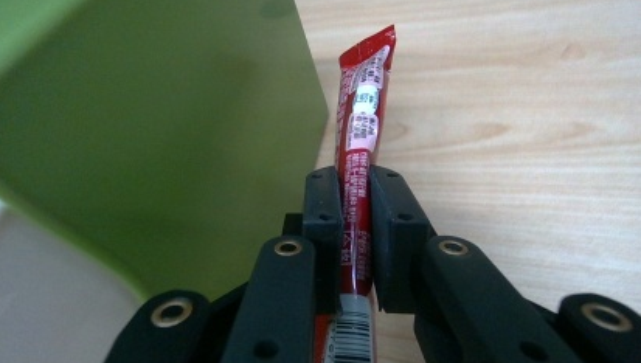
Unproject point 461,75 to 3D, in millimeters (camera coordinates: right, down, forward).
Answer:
(86, -64, 204)

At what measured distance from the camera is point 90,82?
0.211ft

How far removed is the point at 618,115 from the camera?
0.16 m

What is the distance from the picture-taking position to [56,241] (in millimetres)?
61

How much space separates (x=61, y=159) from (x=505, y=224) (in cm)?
15.5

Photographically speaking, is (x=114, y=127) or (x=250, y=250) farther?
(x=250, y=250)

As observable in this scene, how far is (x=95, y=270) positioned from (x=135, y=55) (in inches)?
1.86

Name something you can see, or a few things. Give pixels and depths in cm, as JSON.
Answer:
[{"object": "nearby green lid", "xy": [143, 135], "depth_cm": 7.7}]

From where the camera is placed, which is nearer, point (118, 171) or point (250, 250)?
point (118, 171)

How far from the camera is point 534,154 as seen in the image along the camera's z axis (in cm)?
16.2

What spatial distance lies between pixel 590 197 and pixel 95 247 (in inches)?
7.00

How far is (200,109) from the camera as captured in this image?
0.315 feet

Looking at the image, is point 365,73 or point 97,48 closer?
point 97,48

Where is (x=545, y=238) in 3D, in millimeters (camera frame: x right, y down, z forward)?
(93, 23, 139)

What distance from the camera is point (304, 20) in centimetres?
28.9

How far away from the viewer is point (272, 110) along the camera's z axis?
138mm

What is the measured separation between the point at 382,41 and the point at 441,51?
0.10m

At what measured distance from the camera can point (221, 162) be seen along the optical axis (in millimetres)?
106
